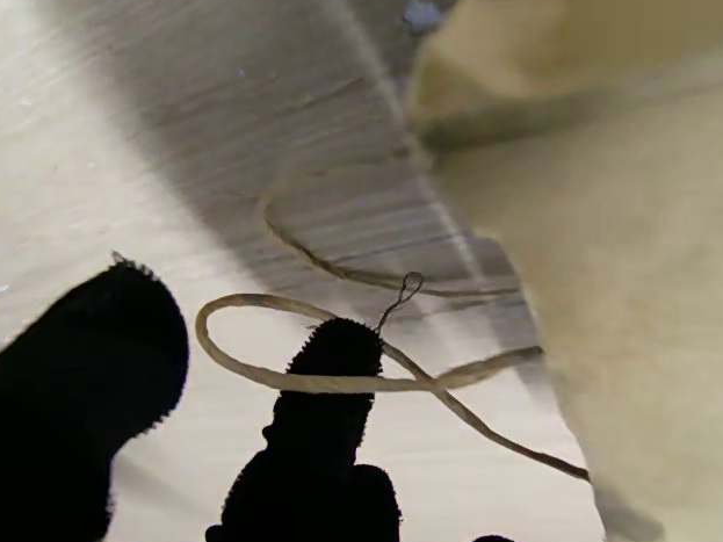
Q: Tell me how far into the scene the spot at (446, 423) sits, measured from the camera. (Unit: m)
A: 0.304 meters.
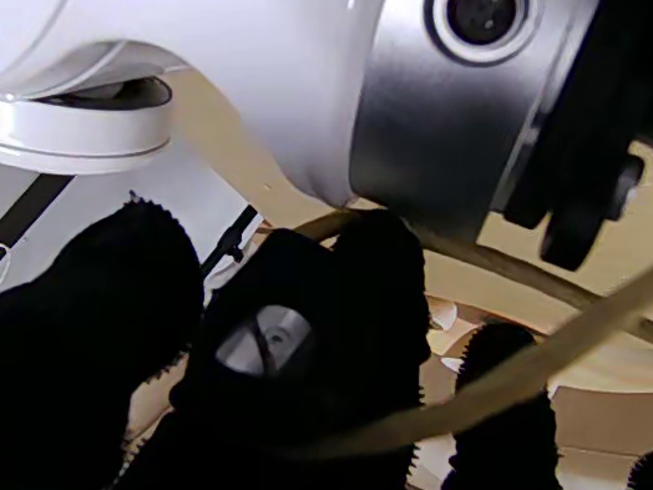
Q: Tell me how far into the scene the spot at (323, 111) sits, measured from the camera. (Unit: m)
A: 0.092 meters.
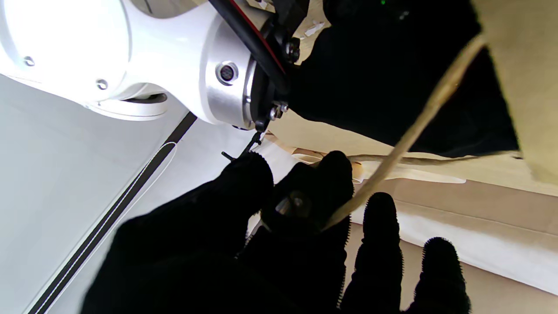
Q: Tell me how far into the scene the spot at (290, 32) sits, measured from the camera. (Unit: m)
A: 0.144 meters.
